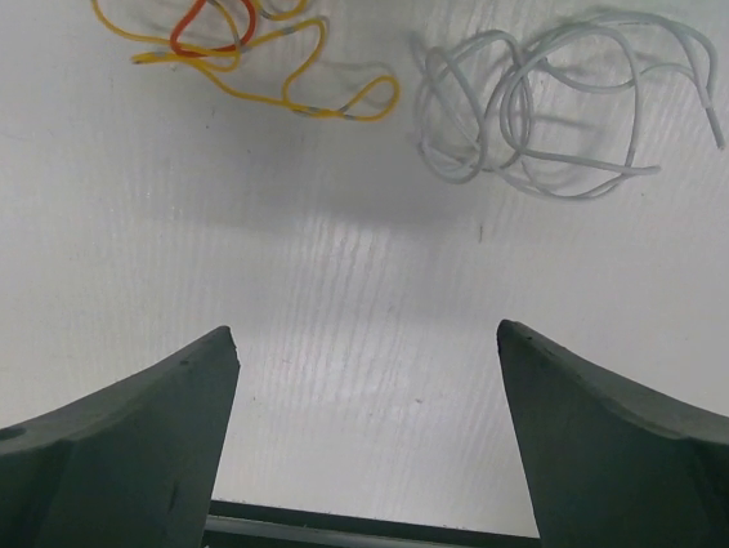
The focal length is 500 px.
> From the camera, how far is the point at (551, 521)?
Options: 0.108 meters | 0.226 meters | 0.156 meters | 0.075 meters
0.108 meters
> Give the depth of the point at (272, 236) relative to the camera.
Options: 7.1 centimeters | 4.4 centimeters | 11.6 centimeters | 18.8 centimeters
18.8 centimeters
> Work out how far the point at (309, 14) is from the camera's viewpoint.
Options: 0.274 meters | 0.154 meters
0.154 meters
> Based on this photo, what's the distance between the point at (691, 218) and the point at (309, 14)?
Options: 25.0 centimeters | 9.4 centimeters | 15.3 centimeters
15.3 centimeters
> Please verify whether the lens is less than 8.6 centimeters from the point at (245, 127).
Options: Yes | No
No
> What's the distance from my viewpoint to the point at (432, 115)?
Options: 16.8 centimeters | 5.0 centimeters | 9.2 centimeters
16.8 centimeters
